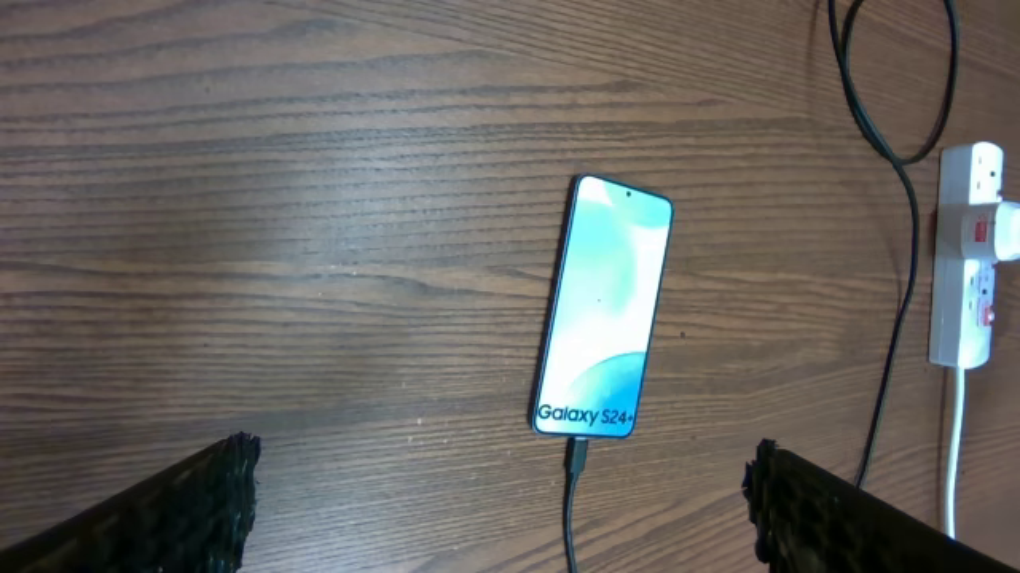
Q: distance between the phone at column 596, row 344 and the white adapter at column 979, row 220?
It comes to 38.3 centimeters.

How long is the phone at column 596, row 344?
Around 15.6 centimeters, longest side.

